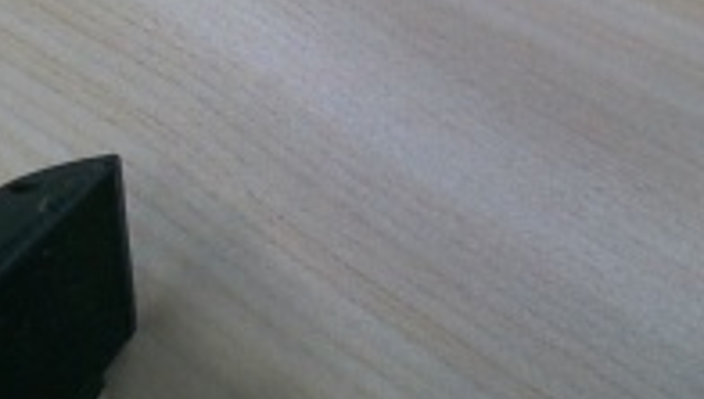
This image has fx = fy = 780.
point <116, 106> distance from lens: 0.117 meters
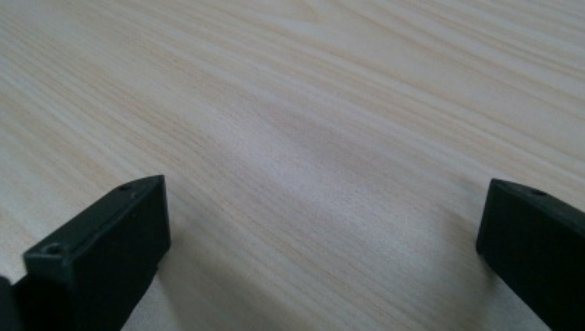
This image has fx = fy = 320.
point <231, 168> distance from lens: 0.111 meters
